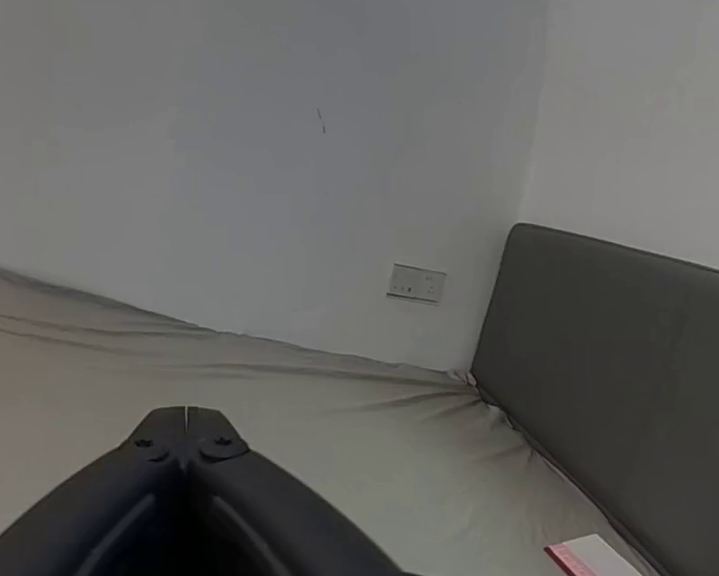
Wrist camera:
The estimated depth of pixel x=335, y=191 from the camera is 1.44 m.
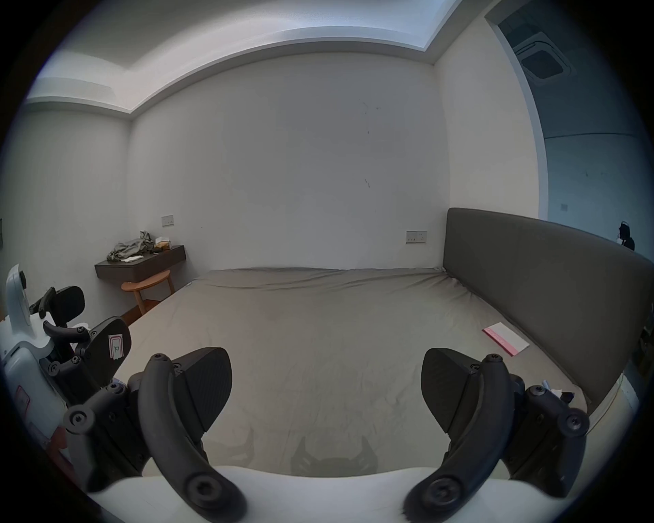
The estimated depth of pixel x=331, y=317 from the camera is 0.87 m.
